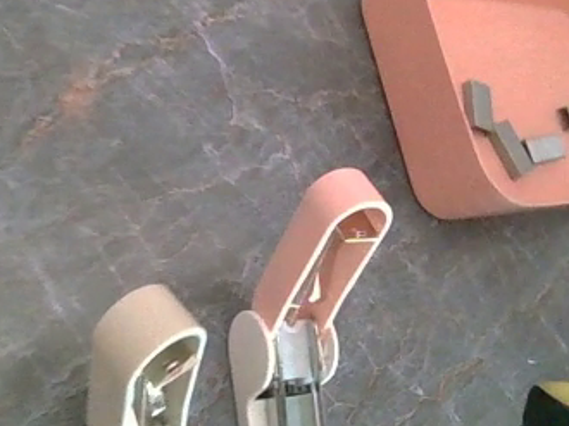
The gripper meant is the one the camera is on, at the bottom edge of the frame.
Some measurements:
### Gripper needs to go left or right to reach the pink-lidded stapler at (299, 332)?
right

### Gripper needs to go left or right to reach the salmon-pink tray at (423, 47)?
right

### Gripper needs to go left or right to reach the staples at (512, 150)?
right

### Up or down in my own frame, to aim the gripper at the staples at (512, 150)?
down

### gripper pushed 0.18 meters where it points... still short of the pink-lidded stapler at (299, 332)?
No.

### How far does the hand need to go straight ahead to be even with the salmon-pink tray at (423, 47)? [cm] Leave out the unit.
20.0

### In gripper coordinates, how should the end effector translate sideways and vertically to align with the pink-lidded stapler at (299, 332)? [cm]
right 2.2, down 7.1

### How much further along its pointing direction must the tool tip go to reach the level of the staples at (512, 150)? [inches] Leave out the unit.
8.9

